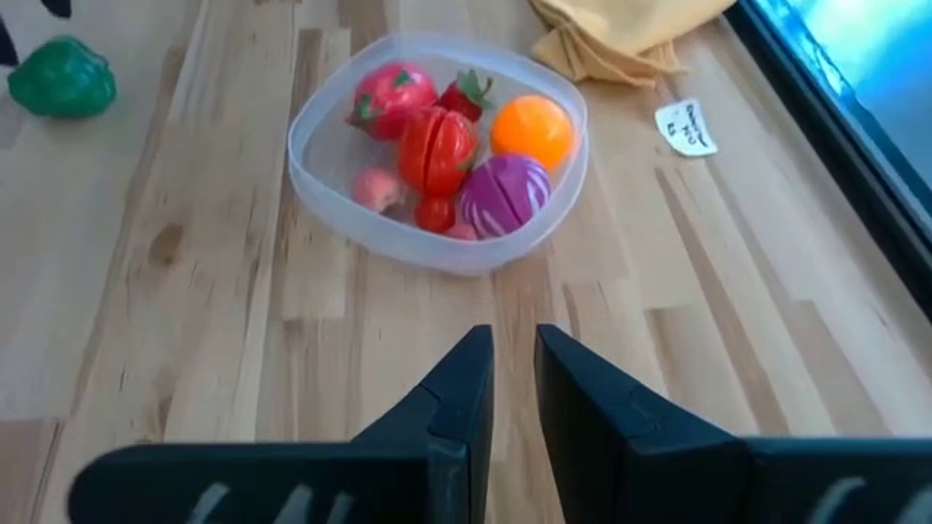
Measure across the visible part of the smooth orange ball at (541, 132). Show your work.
Actual size ~ 5.4 cm
Endpoints: (495, 116), (572, 143)
Size in pixels = sqrt((572 - 495)**2 + (143 - 116)**2) = 82 px
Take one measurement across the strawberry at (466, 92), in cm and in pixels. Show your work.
Actual size ~ 3.2 cm
Endpoints: (449, 84), (491, 104)
Size in pixels = sqrt((491 - 449)**2 + (104 - 84)**2) = 47 px
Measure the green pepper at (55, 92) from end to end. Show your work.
Actual size ~ 5.9 cm
Endpoints: (34, 114), (95, 53)
Size in pixels = sqrt((95 - 34)**2 + (114 - 53)**2) = 86 px
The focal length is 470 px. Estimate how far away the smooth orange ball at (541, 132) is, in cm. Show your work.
Depth = focal length * actual size / size in pixels = 470 * 5.4 / 82 = 31.0 cm
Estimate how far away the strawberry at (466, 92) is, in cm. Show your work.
Depth = focal length * actual size / size in pixels = 470 * 3.2 / 47 = 32.0 cm
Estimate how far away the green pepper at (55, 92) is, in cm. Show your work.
Depth = focal length * actual size / size in pixels = 470 * 5.9 / 86 = 32.2 cm
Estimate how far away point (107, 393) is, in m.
0.244
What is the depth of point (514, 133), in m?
0.305
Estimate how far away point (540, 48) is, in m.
0.410
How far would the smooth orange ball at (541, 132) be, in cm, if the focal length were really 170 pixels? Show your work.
Depth = focal length * actual size / size in pixels = 170 * 5.4 / 82 = 11.2 cm
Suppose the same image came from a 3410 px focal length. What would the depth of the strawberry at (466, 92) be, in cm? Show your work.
Depth = focal length * actual size / size in pixels = 3410 * 3.2 / 47 = 232.2 cm
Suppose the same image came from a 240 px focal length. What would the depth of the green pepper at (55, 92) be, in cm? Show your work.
Depth = focal length * actual size / size in pixels = 240 * 5.9 / 86 = 16.5 cm
